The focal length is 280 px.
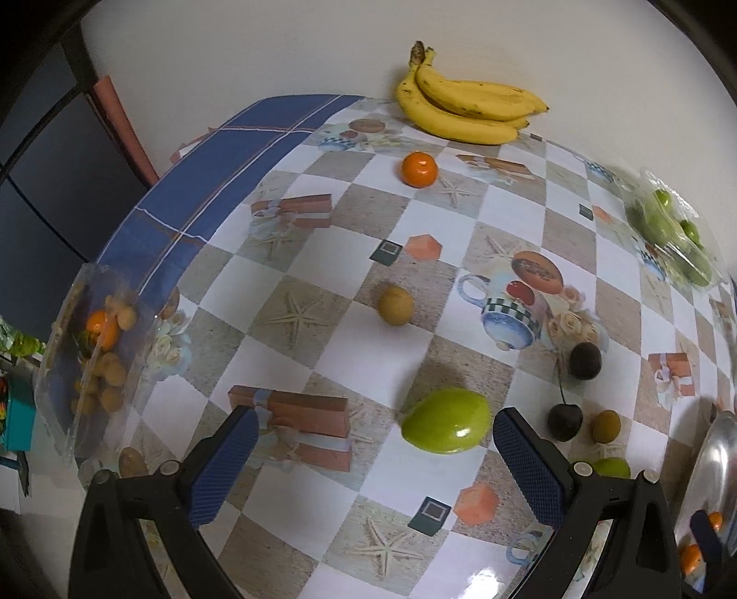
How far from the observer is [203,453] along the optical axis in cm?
7.1

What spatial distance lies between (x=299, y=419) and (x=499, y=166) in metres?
0.335

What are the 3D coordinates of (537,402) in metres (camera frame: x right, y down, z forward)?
(0.118, 0.056, 0.174)

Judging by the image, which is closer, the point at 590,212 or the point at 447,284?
the point at 447,284

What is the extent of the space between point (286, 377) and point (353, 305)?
0.073 metres

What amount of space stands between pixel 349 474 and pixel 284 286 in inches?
6.05

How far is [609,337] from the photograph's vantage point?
18.5 centimetres

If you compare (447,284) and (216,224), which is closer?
(447,284)

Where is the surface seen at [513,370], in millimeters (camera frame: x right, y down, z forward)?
(101, 33, 185)

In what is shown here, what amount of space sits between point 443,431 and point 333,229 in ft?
0.630

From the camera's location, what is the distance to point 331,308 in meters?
0.214

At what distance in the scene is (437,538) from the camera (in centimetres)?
14.2

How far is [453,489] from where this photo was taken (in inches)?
6.13

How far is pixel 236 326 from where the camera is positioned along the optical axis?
21.4 centimetres

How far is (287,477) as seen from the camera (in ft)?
0.542

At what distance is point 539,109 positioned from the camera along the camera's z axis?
0.855ft

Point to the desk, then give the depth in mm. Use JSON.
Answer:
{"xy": [363, 355], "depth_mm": 198}

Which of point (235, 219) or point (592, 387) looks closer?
point (592, 387)
